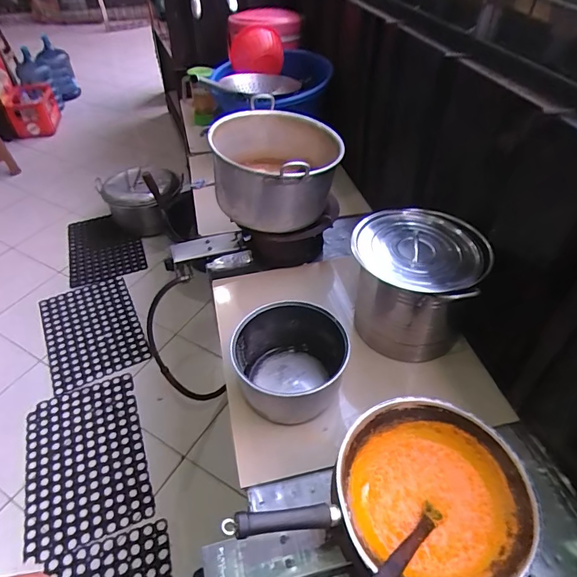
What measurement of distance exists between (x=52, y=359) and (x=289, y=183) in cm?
151.4

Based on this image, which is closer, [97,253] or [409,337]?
[409,337]

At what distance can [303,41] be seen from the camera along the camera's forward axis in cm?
181.9

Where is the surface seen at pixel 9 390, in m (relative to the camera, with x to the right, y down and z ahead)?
(-1.192, 0.436, 1.801)

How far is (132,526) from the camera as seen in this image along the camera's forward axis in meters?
1.384

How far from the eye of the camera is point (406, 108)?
1243mm

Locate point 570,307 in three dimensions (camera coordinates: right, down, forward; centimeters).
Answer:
(50.1, 3.3, 74.8)

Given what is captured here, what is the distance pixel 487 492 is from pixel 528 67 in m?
0.716

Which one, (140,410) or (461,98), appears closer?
(461,98)

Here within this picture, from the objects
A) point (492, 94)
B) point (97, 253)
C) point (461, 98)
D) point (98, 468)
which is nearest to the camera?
point (492, 94)

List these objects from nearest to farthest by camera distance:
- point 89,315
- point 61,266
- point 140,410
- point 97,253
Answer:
point 140,410, point 89,315, point 61,266, point 97,253

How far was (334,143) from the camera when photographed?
4.020ft

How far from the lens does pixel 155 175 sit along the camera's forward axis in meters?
2.572

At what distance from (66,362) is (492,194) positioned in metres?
1.842

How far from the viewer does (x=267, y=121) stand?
122.2cm

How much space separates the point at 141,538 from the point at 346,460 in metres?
1.033

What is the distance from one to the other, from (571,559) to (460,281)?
0.529 meters

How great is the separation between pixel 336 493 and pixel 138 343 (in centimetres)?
154.0

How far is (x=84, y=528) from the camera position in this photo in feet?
4.527

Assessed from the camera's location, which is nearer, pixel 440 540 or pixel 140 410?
pixel 440 540

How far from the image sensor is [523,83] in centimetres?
74.0

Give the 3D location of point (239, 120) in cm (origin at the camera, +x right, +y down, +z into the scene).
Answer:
(-13.8, -47.8, 119.6)

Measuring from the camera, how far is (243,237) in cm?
136.9
